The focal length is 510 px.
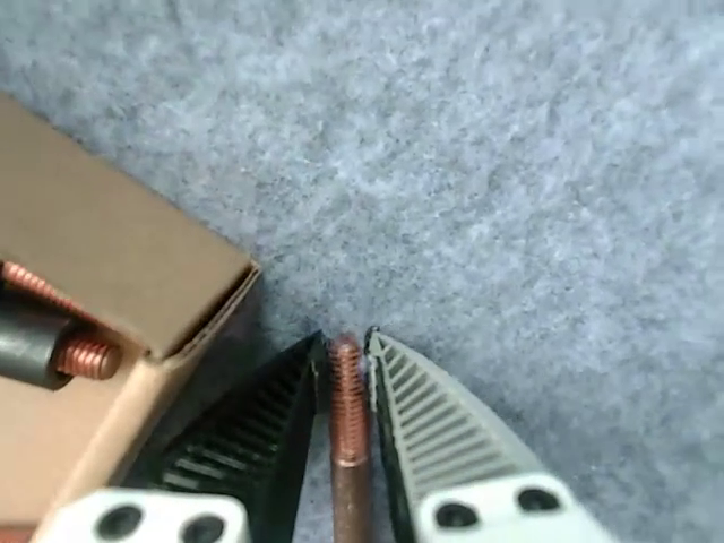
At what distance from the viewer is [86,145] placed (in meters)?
0.109

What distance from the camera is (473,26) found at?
0.097 metres

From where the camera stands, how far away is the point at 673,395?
0.119 meters

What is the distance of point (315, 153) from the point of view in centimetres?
10.7

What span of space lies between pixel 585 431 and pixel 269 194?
0.093 meters

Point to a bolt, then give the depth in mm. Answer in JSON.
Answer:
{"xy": [348, 424], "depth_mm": 117}

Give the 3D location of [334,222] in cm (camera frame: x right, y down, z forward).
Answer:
(-0.6, -1.0, 11.1)

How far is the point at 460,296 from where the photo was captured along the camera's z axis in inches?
4.50

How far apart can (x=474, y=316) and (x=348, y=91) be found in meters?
0.056

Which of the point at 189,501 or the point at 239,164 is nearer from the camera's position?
the point at 189,501

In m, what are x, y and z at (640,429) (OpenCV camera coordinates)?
(0.067, 0.038, 0.122)

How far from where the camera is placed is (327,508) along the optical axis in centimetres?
13.6

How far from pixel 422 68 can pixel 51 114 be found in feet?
0.255

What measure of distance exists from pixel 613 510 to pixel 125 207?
136 mm

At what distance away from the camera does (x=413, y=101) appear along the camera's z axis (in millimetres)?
102

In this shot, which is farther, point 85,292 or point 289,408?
point 289,408

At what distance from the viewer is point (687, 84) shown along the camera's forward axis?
0.098 m

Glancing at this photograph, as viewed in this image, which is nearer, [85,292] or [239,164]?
[85,292]

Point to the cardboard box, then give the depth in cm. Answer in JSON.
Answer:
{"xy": [126, 242], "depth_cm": 8.8}
